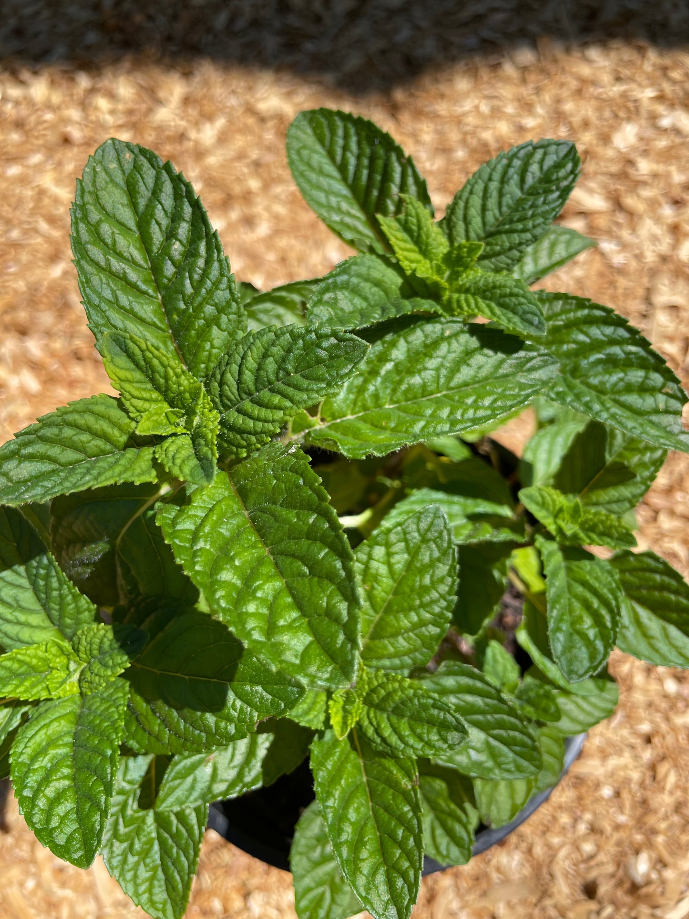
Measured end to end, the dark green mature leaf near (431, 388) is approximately 75 mm.
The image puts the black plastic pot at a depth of 449 mm.
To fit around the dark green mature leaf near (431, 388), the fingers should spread 33 mm.
